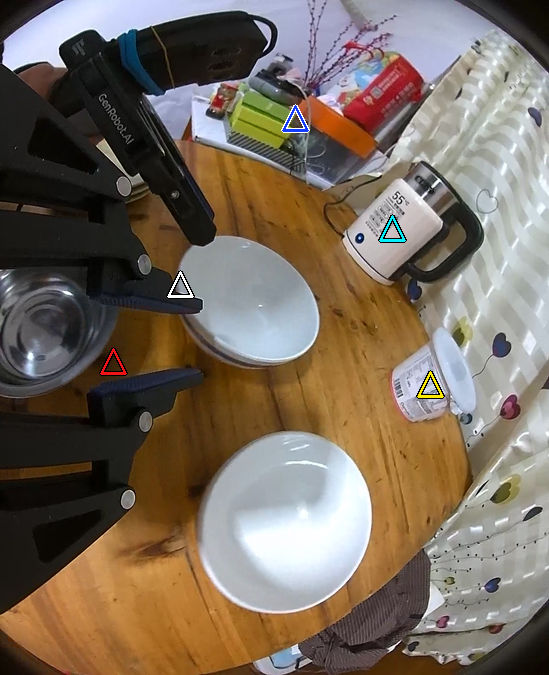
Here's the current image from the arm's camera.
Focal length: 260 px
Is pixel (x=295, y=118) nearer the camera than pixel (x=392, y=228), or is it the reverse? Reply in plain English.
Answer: The nearer one is pixel (x=392, y=228).
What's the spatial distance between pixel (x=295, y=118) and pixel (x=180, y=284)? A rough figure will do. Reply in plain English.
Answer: Around 69 cm.
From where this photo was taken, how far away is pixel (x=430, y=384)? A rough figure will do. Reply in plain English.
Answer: I'd say 25 cm.
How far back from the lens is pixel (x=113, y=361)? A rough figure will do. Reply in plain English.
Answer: The depth is 17 cm.
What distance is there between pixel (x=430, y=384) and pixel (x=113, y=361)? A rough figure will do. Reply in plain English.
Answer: I'd say 32 cm.
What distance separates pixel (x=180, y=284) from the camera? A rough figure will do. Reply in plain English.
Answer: That's 16 cm.
